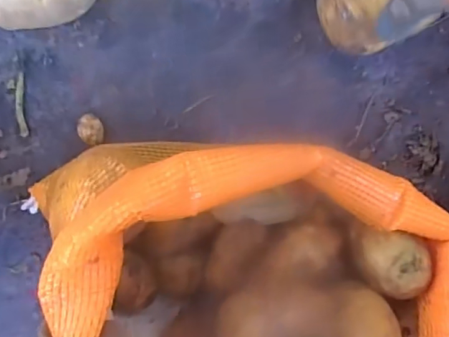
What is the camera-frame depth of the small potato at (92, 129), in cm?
46.0
